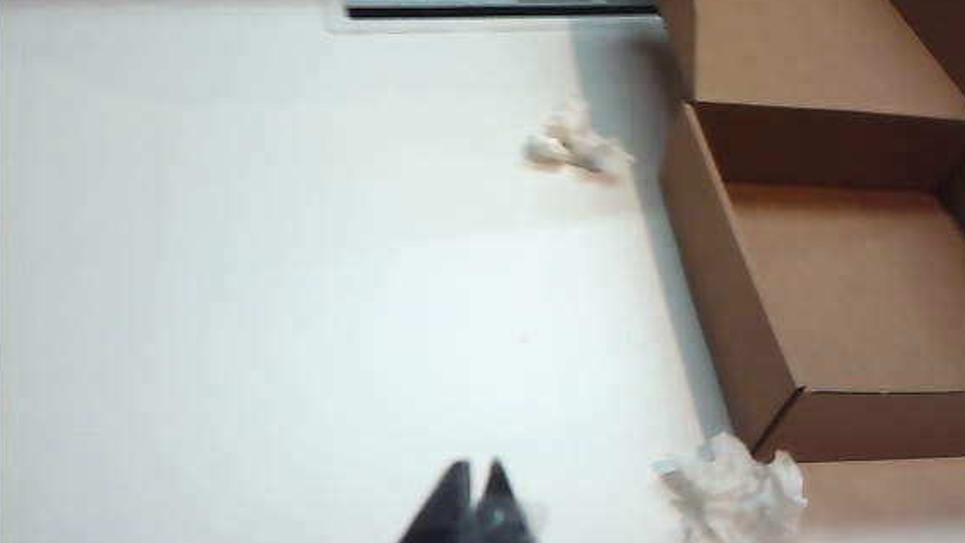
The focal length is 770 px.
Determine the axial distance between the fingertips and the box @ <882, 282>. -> Still 0.302 metres.
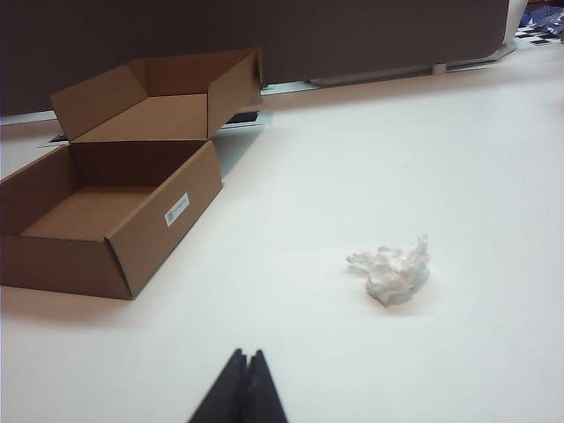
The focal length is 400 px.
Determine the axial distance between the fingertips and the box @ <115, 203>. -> Still 0.338 metres.
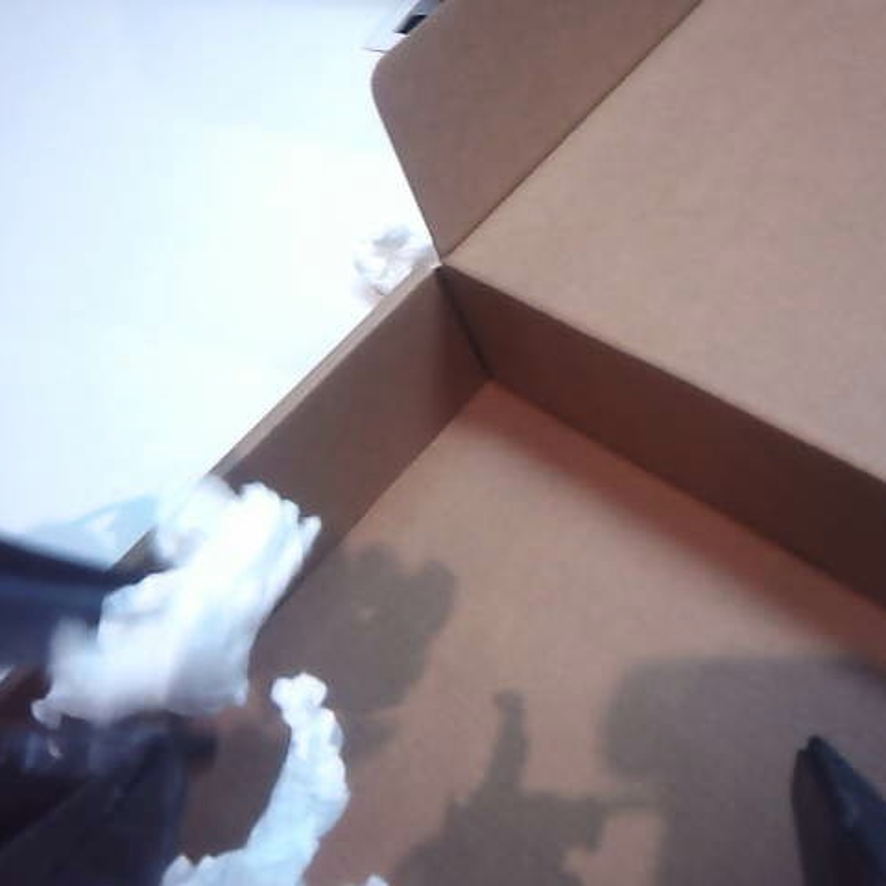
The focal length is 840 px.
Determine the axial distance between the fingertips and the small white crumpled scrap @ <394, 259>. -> Still 0.264 metres.
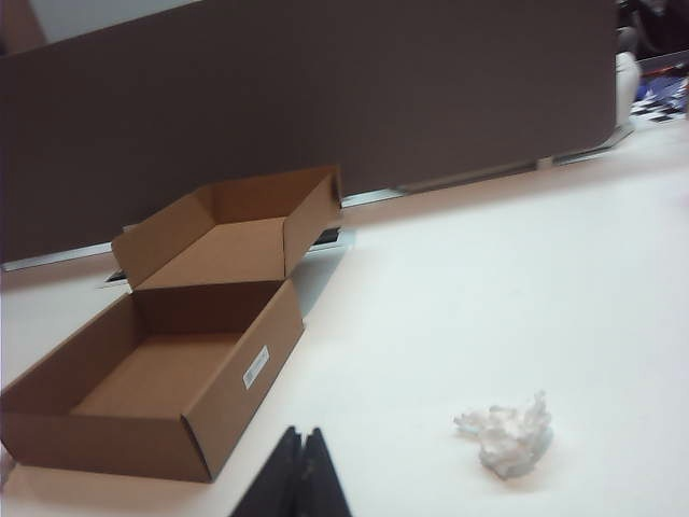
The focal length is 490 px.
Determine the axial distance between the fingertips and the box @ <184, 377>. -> Still 0.278 metres.
